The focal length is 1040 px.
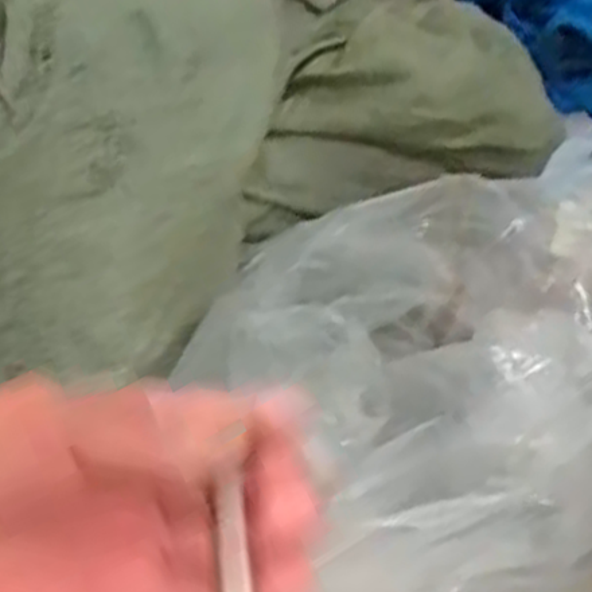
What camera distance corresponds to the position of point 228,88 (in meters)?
0.627

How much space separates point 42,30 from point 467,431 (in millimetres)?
374

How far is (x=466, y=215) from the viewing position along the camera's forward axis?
0.880 meters

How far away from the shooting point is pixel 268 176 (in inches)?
40.38

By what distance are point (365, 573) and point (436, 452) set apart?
10.0 cm

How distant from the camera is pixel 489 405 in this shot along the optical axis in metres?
0.710

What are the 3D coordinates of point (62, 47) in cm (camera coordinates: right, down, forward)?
(-13.4, -14.3, 58.2)

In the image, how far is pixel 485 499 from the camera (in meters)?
0.663

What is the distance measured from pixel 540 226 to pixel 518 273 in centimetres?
4.2

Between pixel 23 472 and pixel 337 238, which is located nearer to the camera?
pixel 23 472

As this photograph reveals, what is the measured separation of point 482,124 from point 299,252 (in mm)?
295

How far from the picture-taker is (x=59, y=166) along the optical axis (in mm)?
593

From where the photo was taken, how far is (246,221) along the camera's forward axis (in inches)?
40.24

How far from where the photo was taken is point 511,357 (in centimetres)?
72.4

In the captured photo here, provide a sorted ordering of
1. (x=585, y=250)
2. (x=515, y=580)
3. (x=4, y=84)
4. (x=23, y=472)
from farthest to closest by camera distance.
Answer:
(x=585, y=250) > (x=515, y=580) > (x=4, y=84) > (x=23, y=472)

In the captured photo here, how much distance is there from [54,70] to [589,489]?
0.432 meters

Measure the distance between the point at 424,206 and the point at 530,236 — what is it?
89 millimetres

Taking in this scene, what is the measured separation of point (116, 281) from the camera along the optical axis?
0.608 metres

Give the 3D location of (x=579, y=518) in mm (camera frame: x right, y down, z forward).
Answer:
(181, 143, 701)

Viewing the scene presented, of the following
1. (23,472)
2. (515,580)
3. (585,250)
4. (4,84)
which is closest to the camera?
(23,472)

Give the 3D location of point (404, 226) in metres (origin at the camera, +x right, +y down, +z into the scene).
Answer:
(0.090, -0.058, 0.883)

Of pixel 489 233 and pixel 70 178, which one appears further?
pixel 489 233

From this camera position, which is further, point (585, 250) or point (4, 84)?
point (585, 250)
